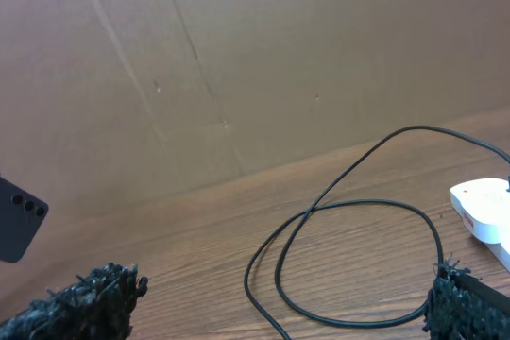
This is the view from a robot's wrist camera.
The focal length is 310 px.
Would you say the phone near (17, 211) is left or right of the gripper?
left

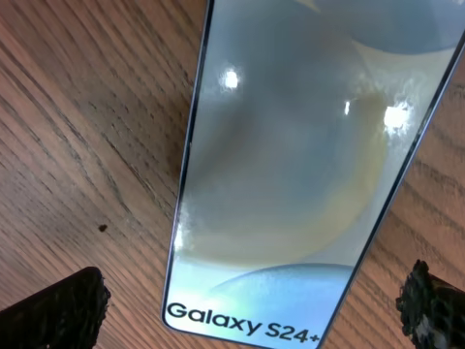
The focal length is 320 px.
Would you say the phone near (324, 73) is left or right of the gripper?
right

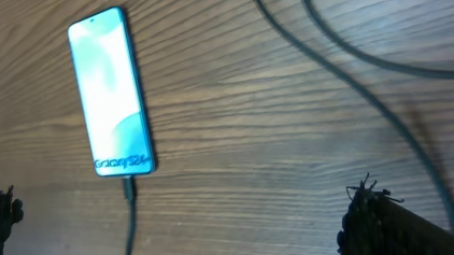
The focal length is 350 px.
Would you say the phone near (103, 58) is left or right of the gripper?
left

